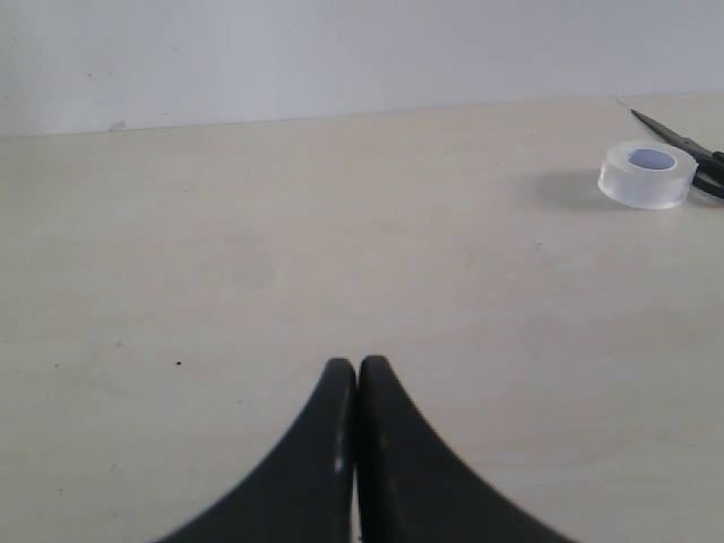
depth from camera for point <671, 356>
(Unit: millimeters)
352 millimeters.

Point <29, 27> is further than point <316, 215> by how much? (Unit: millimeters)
94 millimeters.

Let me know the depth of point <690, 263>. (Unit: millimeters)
428 millimeters.

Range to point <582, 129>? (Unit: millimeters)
632 millimeters.

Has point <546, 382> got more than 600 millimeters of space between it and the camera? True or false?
False.

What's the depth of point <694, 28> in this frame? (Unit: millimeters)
644 millimeters.

